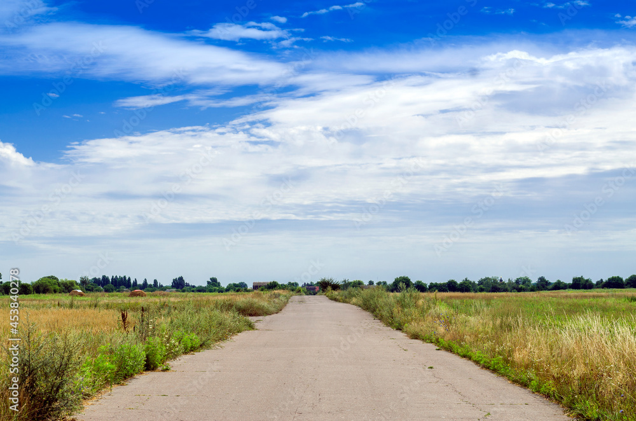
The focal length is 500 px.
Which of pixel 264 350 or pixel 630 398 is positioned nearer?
pixel 630 398

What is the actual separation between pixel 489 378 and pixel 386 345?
6.18 metres

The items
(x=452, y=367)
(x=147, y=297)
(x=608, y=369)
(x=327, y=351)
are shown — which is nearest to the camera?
(x=608, y=369)

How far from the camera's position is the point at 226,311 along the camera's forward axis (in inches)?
1119

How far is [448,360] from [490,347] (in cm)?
112

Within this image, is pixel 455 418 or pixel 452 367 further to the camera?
pixel 452 367

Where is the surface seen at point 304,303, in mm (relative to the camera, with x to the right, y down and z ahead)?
(-1549, 10480, 56969)

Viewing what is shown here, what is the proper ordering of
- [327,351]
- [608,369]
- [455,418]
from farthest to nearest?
[327,351]
[608,369]
[455,418]

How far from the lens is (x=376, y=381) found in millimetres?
9844

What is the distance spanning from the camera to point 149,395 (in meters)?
8.51

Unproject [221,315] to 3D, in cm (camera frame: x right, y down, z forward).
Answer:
(-406, 444, 2120)

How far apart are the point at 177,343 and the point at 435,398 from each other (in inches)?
304

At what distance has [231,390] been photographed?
894cm

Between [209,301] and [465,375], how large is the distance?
2814 centimetres

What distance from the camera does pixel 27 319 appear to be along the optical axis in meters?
7.46

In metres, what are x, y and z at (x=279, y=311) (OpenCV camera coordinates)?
(-3.08, 8.06, 40.22)

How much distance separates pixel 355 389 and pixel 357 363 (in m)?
3.36

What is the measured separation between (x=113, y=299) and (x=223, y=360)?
59.0 meters

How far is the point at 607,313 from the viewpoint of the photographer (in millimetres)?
29453

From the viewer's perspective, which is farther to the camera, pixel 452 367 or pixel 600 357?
pixel 452 367

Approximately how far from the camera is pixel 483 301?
79.0 ft

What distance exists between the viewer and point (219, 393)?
28.6 ft

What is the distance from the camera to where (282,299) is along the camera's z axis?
178 ft
